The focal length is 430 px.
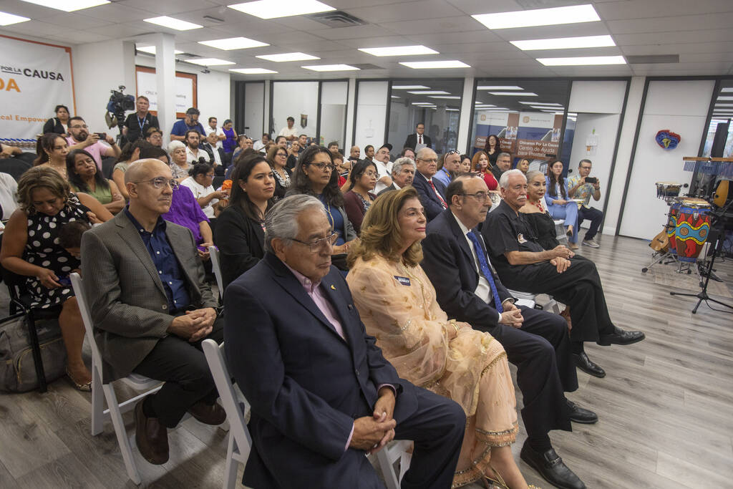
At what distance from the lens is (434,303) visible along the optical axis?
2.05 metres

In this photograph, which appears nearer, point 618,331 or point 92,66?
point 618,331

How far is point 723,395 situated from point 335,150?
6.02 m

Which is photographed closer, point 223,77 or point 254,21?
point 254,21

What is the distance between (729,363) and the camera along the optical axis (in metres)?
3.39

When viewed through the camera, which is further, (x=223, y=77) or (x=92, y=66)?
(x=223, y=77)

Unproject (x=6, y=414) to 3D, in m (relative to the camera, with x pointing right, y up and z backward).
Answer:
(-1.83, -0.86, -2.19)

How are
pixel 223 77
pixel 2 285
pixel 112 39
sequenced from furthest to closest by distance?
pixel 223 77 → pixel 112 39 → pixel 2 285

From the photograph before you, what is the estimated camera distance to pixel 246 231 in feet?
7.81

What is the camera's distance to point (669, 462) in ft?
7.24

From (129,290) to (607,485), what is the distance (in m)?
2.32

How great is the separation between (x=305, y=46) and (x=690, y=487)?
7.90 metres

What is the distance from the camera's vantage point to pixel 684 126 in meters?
7.61

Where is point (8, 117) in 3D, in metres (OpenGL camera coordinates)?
(-7.32, 2.59, -8.80)

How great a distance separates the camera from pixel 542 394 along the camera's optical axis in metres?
2.05

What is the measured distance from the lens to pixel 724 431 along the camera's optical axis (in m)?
2.52

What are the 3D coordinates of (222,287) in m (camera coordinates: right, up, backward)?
(-0.79, -0.24, -2.36)

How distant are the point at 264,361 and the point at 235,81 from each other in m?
14.5

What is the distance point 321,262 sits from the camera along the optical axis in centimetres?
142

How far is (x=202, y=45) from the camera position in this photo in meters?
8.55

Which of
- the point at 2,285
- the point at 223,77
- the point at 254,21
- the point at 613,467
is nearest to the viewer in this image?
the point at 613,467

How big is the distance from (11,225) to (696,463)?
12.5 feet

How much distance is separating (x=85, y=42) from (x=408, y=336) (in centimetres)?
1061
